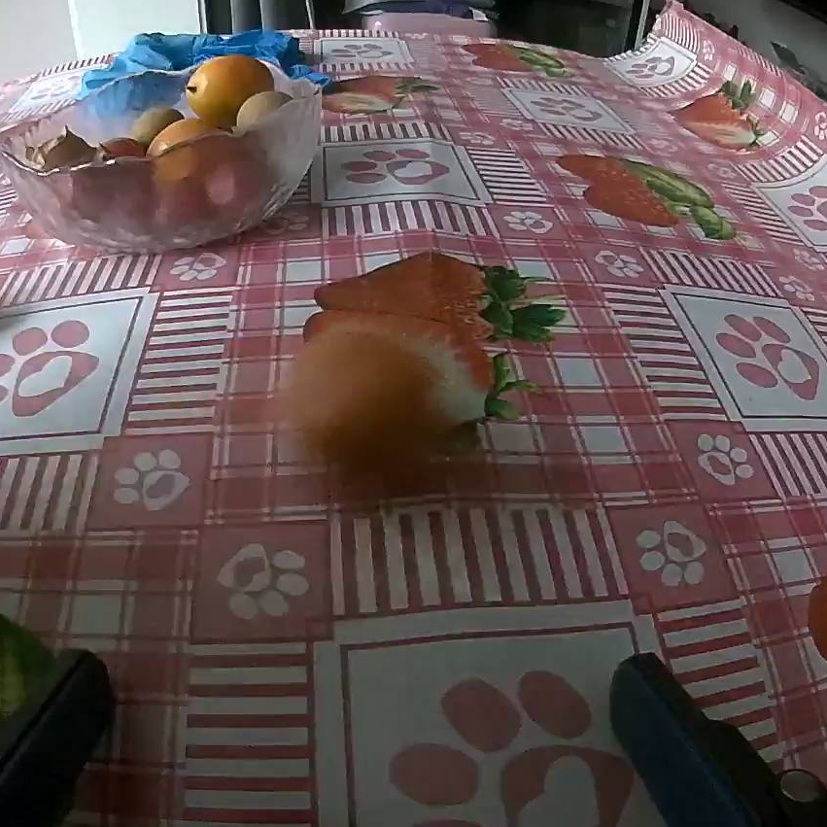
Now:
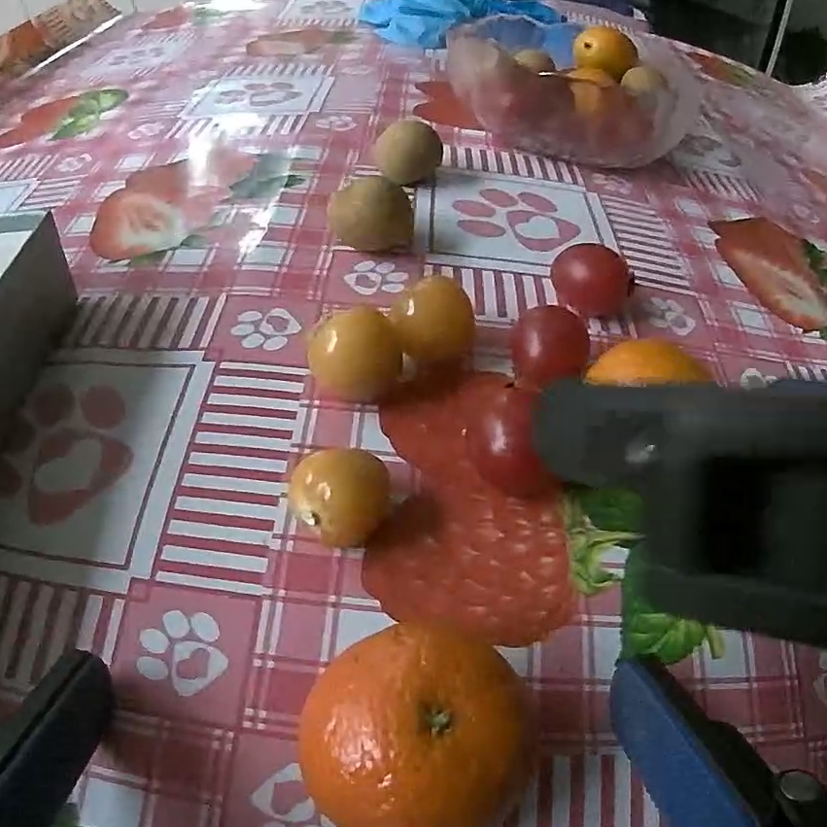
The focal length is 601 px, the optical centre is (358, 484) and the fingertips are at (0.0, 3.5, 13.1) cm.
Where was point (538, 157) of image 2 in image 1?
[117, 258]
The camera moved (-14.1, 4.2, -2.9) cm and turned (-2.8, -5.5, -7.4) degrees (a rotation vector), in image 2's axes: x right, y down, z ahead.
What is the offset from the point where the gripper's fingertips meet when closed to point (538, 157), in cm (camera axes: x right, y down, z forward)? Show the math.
Same point in image 1: (117, 258)
Lens distortion: too large to triangulate
Estimated depth ≈ 23.5 cm
Right of the camera ≈ 8.2 cm
Down from the camera ≈ -14.8 cm
From the fingertips = (right, down, depth) − fingertips = (8.2, -14.8, 23.5) − (0.0, 3.5, 13.1) = (8.2, -18.3, 10.4) cm
Between the fingers? no
